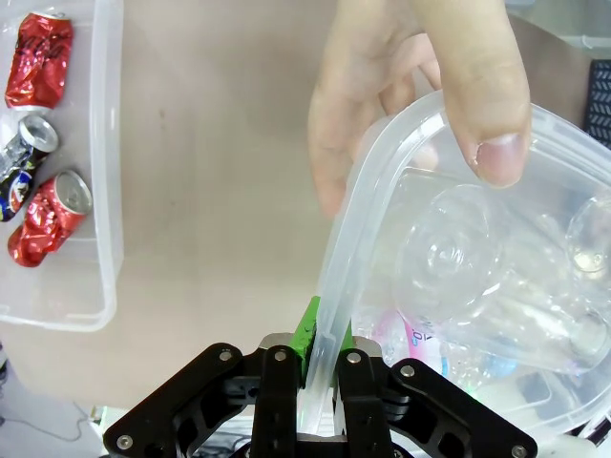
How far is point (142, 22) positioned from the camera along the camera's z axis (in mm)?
263

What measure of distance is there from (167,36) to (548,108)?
1.499ft

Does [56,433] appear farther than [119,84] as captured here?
Yes

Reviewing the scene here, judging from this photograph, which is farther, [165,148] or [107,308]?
[165,148]

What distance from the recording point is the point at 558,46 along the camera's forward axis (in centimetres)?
32.0

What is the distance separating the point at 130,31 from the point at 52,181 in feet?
0.537

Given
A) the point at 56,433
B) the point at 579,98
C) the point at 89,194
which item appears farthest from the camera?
the point at 56,433

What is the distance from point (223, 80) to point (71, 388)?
502mm

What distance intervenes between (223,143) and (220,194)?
52mm

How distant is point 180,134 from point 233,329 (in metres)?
0.237

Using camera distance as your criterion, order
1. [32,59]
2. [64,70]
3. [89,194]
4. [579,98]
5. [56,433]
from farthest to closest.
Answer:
[56,433]
[579,98]
[89,194]
[64,70]
[32,59]

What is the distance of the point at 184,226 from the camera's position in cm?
35.0

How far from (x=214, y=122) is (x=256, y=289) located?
0.623 ft

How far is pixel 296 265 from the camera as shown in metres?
0.386

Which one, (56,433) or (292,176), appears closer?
(292,176)

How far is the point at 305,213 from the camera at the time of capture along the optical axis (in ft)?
1.191

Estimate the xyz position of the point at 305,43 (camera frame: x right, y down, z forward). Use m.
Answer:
(0.000, -0.182, 0.296)

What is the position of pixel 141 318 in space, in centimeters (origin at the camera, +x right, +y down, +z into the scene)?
(-20.1, 10.3, 38.6)

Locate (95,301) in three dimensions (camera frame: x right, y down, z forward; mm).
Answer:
(-258, 82, 367)

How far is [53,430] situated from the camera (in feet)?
5.418

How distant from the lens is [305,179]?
34.9cm

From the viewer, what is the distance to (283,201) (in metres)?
0.355

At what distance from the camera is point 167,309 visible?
0.385 m
